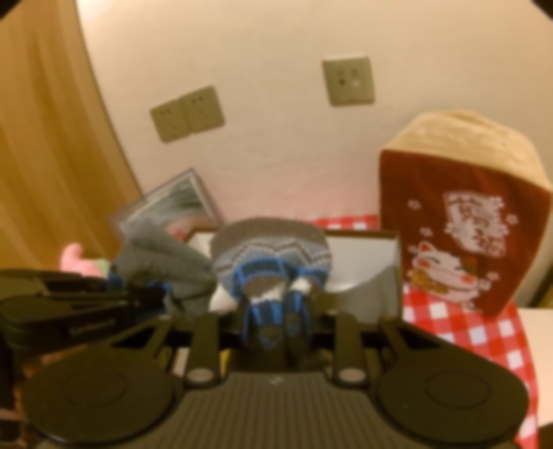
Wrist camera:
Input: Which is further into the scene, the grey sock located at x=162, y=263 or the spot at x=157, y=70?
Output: The spot at x=157, y=70 lies farther out.
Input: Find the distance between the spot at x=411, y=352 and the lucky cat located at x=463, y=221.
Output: 26.5cm or so.
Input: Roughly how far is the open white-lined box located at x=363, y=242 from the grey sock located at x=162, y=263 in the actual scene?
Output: Somewhere around 25.6cm.
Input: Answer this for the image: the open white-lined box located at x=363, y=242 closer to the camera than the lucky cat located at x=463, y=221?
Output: No.
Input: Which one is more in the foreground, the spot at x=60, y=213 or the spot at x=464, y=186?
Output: The spot at x=464, y=186, it seems.
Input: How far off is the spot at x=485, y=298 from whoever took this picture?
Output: About 26.6cm from the camera.
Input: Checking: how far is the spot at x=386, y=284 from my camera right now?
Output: The depth is 30.6cm.
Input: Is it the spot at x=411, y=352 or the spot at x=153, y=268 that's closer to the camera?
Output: That's the spot at x=411, y=352.
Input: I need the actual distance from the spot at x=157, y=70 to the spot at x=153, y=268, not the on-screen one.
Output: They're about 47.0cm apart.
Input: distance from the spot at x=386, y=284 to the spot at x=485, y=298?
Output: approx 16.0cm
